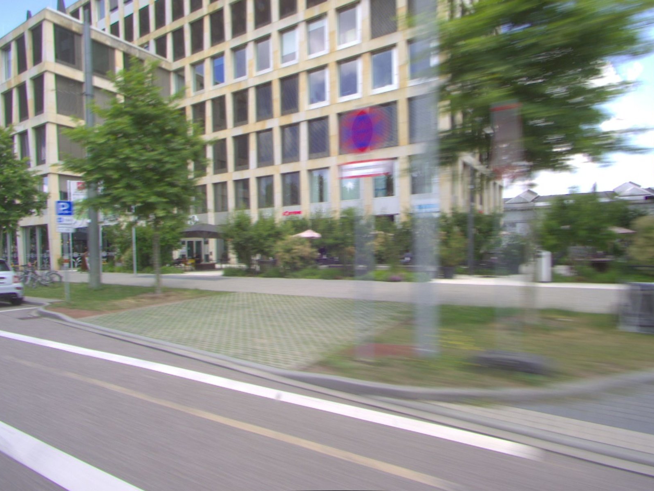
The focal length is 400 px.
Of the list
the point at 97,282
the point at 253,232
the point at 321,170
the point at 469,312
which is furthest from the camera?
the point at 321,170

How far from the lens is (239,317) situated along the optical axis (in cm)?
927

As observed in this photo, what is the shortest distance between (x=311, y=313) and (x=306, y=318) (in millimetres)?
752

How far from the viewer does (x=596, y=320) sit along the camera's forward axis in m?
7.85

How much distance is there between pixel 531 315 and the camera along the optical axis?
7.78 m

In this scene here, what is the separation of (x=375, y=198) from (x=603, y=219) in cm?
1588

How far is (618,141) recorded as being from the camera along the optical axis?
6.75m

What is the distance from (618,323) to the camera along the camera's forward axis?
705 centimetres

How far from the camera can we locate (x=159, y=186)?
13849mm

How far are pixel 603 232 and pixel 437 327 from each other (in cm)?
1076

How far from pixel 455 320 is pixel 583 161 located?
3.83m

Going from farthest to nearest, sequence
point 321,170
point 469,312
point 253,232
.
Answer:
point 321,170 → point 253,232 → point 469,312

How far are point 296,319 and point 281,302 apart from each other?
8.93ft

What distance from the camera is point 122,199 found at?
1272 centimetres

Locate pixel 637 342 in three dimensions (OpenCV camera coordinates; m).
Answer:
(4.70, 1.40, 5.92)

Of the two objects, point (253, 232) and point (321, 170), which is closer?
point (253, 232)

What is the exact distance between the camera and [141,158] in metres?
12.6

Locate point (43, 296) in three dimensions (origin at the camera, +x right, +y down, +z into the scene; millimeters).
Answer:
(-10297, 1782, 14813)

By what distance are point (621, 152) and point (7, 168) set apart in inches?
1010

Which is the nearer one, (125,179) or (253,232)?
(125,179)

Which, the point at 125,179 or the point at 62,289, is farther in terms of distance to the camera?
the point at 62,289

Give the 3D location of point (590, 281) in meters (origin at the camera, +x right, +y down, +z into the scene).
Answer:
(9.75, 1.28, 14.59)

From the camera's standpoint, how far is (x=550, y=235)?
15.1m
